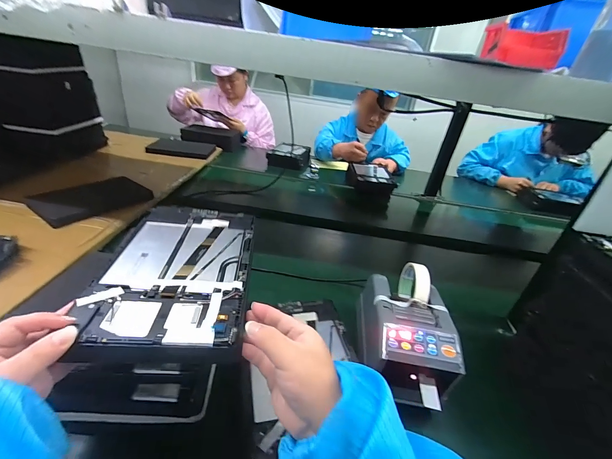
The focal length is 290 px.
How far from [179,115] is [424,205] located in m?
1.23

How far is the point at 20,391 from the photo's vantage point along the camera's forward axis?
19.3 cm

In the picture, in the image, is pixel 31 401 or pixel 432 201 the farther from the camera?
pixel 432 201

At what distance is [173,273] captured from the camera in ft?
1.05

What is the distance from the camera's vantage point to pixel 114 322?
0.844 feet

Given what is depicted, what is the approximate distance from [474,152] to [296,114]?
114.6 cm

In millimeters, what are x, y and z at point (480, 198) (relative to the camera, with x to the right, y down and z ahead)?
(940, -170, 1573)

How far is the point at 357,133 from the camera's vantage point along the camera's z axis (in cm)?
144.3

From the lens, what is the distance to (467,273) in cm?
174.0

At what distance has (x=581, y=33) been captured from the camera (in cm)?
51.7

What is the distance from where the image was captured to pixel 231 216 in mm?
448

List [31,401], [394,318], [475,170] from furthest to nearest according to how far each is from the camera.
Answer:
[475,170] → [394,318] → [31,401]

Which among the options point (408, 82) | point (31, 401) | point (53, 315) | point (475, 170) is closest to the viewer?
point (31, 401)

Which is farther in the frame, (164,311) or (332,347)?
(332,347)

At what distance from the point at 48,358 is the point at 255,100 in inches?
60.29

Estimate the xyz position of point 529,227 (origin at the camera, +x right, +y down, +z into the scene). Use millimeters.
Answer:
(1159, -9, 1516)

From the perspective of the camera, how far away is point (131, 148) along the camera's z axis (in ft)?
3.93

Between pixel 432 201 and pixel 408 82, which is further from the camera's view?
pixel 432 201

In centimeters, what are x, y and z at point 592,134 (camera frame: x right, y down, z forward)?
(127.0, -42.2, 129.4)

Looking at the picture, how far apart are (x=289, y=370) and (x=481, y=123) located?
1.69 m

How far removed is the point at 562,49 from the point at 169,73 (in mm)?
2371

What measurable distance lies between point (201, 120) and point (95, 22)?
1.21 metres

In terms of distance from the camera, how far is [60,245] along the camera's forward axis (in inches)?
23.93
